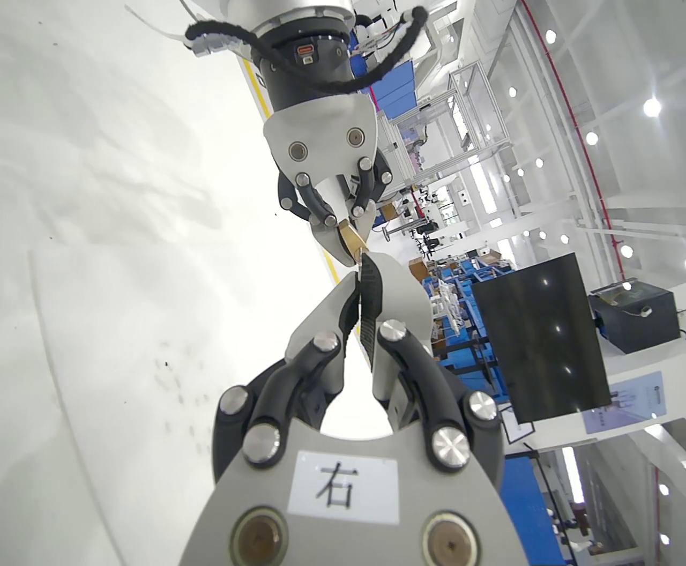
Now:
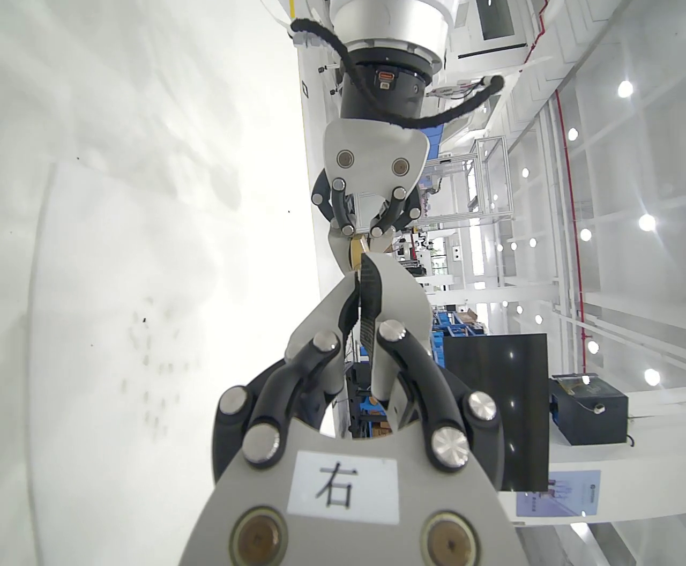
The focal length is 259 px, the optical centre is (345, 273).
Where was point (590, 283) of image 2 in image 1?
[609, 188]
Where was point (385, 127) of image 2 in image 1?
[325, 102]
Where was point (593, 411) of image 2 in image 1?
[640, 315]
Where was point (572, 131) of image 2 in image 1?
[549, 33]
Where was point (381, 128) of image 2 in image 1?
[322, 105]
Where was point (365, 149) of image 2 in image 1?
[314, 132]
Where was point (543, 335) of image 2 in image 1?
[572, 255]
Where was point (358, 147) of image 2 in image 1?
[307, 133]
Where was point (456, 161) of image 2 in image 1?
[436, 102]
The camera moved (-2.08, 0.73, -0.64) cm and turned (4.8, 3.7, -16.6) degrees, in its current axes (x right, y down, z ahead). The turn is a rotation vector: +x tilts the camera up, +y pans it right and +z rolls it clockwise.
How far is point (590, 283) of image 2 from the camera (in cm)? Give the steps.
Same point in image 1: (609, 188)
Lens distortion: too large to triangulate
Depth ~ 414.6 cm
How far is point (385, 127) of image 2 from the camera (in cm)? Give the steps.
Same point in image 1: (325, 102)
Lens distortion: small
Without the rotation = (325, 102) rotated by (-4.8, -3.7, 16.6) degrees = (354, 130)
Shift in x = 354 - 385 = -31 px
Pixels from centre = 354 - 345 = 9 px
Depth = (focal length * move right - pixels from centre * move ahead) / shift = (259 * (-2.08) - 9 * (-0.64)) / (-31) = (-538.72 - (-5.76)) / (-31) = -532.96 / (-31) = 17.2 cm
